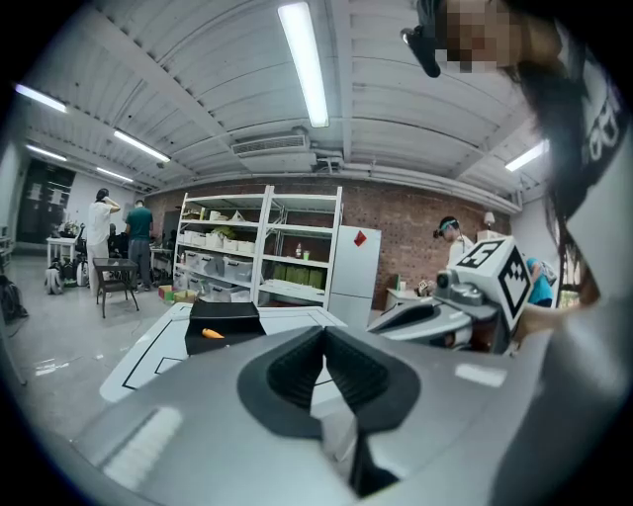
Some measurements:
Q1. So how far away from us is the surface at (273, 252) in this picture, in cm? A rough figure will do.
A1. roughly 252 centimetres

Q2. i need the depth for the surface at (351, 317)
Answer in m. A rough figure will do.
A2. roughly 1.77 metres

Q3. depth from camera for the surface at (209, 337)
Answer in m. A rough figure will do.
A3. roughly 0.37 metres

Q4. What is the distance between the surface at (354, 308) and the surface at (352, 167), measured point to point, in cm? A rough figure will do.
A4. roughly 203 centimetres

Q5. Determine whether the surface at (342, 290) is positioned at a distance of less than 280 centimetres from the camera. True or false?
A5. true

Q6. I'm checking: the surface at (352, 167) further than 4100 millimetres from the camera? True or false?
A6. false

